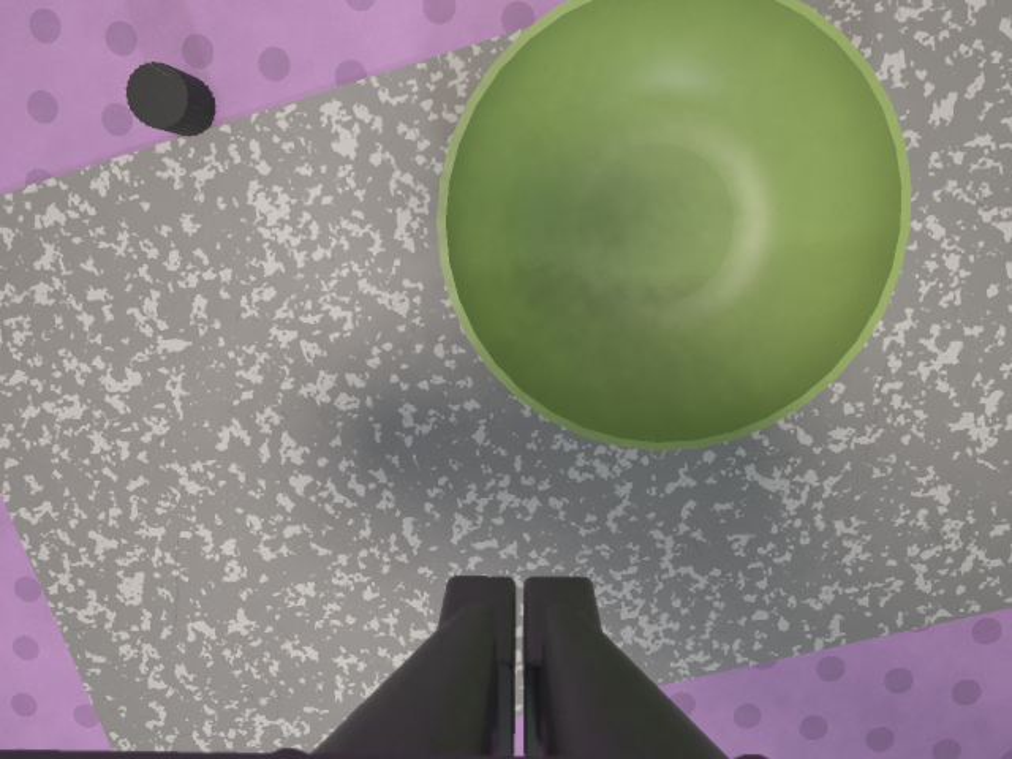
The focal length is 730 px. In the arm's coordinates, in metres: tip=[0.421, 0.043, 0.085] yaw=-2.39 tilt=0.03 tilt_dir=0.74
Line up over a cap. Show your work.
Cap: at (169, 100)
Where the gripper would land: (530, 404)
Offset right in the image ≈ -0.127 m
Offset up in the image ≈ 0.103 m
Image right, in the arm's axes = (cos(yaw), sin(yaw)) = (cos(-2.39), sin(-2.39)) = (-0.731, -0.683)
Image up, in the arm's axes = (-sin(yaw), cos(yaw)) = (0.683, -0.731)
Move = offset right * image right + offset up * image up = -0.127 * (-0.731, -0.683) + 0.103 * (0.683, -0.731) = (0.163, 0.011) m
Target = tip + move = (0.421, 0.043) + (0.163, 0.011) = (0.584, 0.054) m
Length of the move = sqrt(0.163^2 + 0.011^2) = 0.163 m
Lined up before moving (within 0.02 m)? 0.163 >= 0.02, so no
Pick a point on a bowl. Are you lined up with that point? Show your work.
Bowl: at (674, 215)
Where the gripper would land: (530, 404)
Offset right in the image ≈ 0.053 m
Offset up in the image ≈ 0.064 m
Image right, in the arm's axes = (cos(yaw), sin(yaw)) = (cos(-2.39), sin(-2.39)) = (-0.731, -0.683)
Image up, in the arm's axes = (-sin(yaw), cos(yaw)) = (0.683, -0.731)
Move = offset right * image right + offset up * image up = 0.053 * (-0.731, -0.683) + 0.064 * (0.683, -0.731) = (0.005, -0.083) m
Target = tip + move = (0.421, 0.043) + (0.005, -0.083) = (0.426, -0.040) m
Length of the move = sqrt(0.005^2 + (-0.083)^2) = 0.083 m
Lined up (within 0.02 m)? 0.083 >= 0.02, so no
